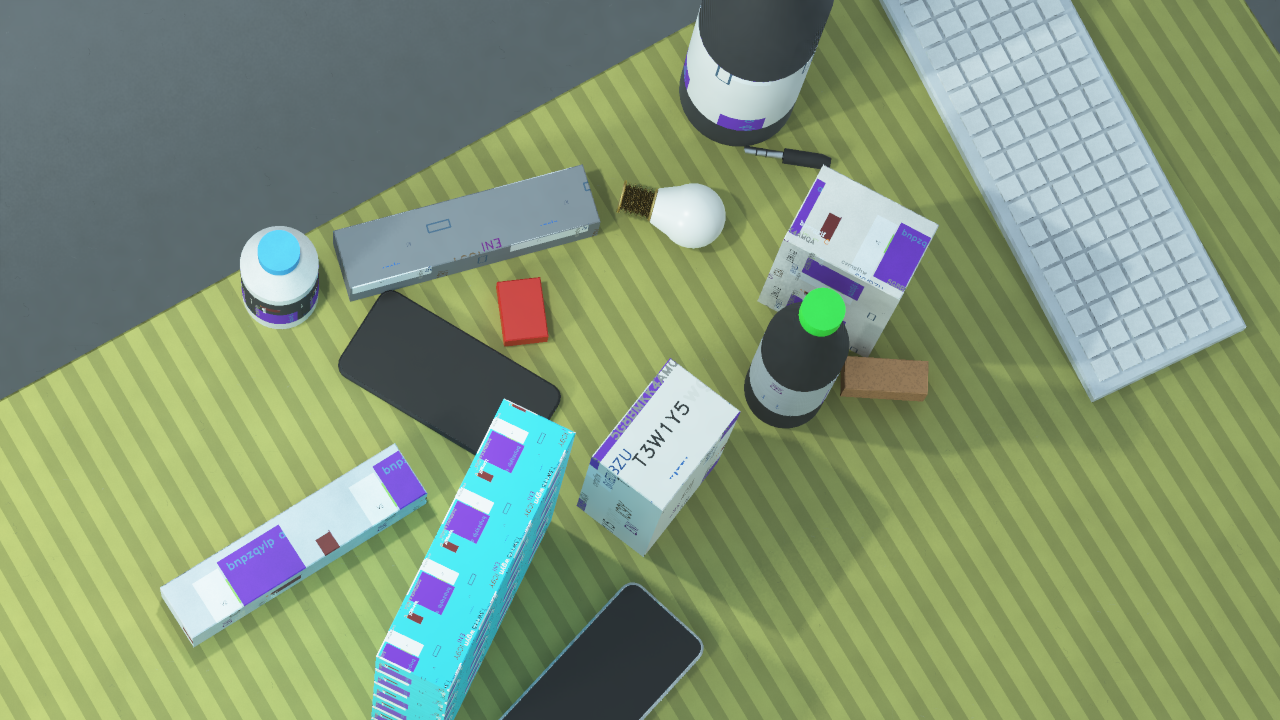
(1) Estimate the real-world distance between the spot at (937,407) and the plug near (792,156).
Solution: 0.22 metres
(2) Depth of the phone near (439,372) from the viewer?
Solution: 2.83 metres
(3) Distance of the box near (294,545) from camera < 2 metres? Write 1 for yes and 0 for no.
Solution: 0
(4) Looking at this photo, what's the depth of the plug near (792,156)?
Solution: 2.89 metres
(5) quick check: the spot at (311,212) or the spot at (527,281) closer to cam?
Solution: The spot at (527,281)
(6) I want to know how far the spot at (509,678) is from the camera.
Solution: 2.79 metres
(7) How far is the box near (294,545) away from the phone near (439,372)?
Solution: 0.17 metres
(8) How far away does the spot at (1203,510) sit from the point where this was shot?
Solution: 2.86 metres
